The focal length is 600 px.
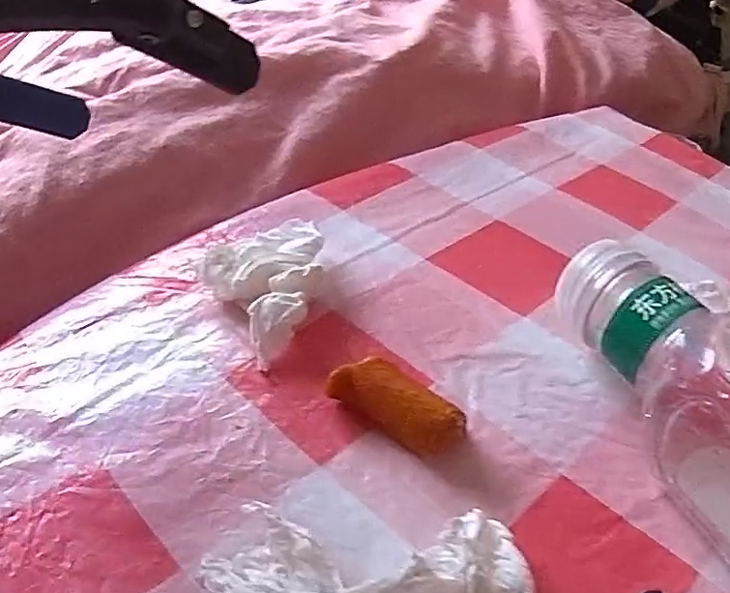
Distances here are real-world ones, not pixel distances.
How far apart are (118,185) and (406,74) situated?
0.203 metres

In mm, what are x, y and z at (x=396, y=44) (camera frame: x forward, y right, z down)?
(410, 20, -187)

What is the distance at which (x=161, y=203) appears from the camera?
30.3 cm

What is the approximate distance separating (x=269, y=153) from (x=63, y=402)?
0.189m

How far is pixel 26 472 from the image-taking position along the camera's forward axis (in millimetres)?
181

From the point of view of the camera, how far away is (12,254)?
0.857 feet

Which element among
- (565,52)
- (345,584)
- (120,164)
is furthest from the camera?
(565,52)

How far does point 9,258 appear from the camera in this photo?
0.853 feet

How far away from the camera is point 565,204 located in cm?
31.8

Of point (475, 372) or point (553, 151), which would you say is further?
point (553, 151)

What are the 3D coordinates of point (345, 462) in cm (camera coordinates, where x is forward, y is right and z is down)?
(18.5, -0.6, 5.3)

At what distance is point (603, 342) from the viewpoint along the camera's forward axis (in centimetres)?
19.2

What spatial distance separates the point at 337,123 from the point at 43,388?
0.228 meters

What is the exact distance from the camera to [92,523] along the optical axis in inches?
6.53

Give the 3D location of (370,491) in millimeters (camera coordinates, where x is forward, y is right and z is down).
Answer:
(176, 2, 60)

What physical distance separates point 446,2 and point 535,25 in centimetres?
8.1

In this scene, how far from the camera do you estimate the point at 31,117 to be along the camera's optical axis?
0.212m

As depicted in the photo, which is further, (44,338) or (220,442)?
(44,338)

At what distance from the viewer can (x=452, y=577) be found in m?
0.139

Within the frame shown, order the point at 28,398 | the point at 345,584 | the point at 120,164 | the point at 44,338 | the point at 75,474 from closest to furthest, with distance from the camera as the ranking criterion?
the point at 345,584
the point at 75,474
the point at 28,398
the point at 44,338
the point at 120,164

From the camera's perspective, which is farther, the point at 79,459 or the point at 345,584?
the point at 79,459

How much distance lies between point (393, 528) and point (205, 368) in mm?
98

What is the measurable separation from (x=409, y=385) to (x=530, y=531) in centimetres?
5.9
